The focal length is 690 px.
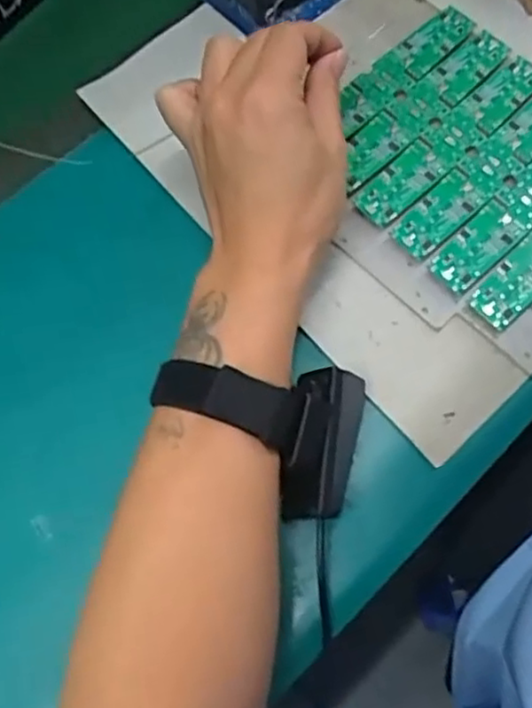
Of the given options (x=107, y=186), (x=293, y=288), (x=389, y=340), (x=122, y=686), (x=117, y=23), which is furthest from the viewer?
(x=117, y=23)

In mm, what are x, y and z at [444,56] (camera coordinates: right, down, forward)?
(112, -188, 412)

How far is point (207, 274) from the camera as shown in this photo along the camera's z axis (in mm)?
340

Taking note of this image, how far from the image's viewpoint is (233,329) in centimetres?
31.5

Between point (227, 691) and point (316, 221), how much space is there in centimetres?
20.1

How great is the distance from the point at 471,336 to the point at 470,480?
0.076 m

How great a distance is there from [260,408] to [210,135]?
131 mm

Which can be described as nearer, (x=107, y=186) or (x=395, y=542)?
(x=395, y=542)

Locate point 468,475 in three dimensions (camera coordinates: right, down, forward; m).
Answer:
(0.103, 0.061, 0.346)

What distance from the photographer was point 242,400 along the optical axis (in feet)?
0.993

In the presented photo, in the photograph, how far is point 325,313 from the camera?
1.243 ft

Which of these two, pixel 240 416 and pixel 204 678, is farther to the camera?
pixel 240 416

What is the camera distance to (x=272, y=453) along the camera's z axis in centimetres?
31.3

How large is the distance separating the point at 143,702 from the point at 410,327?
0.213 meters

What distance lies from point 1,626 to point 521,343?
0.300 metres

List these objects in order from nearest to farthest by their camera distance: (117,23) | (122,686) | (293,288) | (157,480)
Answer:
(122,686) → (157,480) → (293,288) → (117,23)

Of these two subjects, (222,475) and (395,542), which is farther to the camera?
(395,542)

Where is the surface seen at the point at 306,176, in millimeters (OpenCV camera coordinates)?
(19, -84, 320)

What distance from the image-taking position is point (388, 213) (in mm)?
381

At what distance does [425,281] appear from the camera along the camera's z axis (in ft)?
1.220

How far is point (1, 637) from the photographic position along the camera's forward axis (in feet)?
1.205

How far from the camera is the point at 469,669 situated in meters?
0.458
